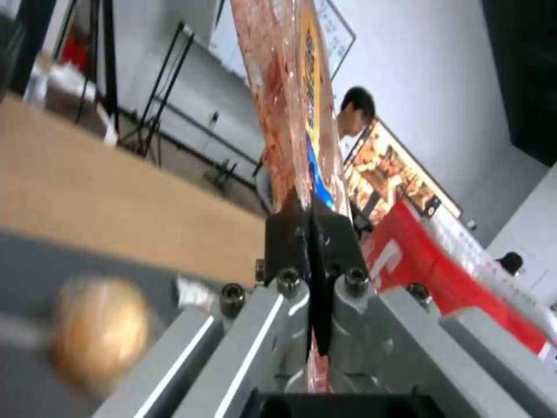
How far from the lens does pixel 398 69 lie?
3.423 m

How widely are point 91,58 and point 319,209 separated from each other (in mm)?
2527

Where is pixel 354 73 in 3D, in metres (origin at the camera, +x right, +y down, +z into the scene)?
(0.880, -1.175, 3.231)

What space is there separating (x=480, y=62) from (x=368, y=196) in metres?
3.609

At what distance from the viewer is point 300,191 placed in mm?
136

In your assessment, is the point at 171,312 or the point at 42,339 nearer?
the point at 42,339

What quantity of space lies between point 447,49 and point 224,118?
2887 mm

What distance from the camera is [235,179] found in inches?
132.74

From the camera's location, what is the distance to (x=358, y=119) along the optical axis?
2.044 meters

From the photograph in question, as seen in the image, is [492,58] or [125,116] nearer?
[125,116]

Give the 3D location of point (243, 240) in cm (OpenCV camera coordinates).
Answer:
(-8.4, 5.7, 69.4)

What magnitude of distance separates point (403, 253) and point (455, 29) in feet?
13.427

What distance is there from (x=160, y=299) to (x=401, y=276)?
330mm

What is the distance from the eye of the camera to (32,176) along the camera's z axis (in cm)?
39.4

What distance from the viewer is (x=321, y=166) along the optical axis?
16.2 cm

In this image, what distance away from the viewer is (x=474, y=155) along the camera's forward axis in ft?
15.360

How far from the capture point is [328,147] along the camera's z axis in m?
0.169

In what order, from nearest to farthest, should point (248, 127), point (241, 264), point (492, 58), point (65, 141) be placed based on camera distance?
point (65, 141)
point (241, 264)
point (248, 127)
point (492, 58)

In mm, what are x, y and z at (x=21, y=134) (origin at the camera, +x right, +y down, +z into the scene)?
(-397, -87, 432)

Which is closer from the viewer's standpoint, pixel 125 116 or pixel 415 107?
pixel 125 116

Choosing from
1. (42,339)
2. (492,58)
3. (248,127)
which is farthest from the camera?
(492,58)

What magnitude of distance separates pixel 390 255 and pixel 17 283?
0.436 metres

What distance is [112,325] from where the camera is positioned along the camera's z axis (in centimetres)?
26.6
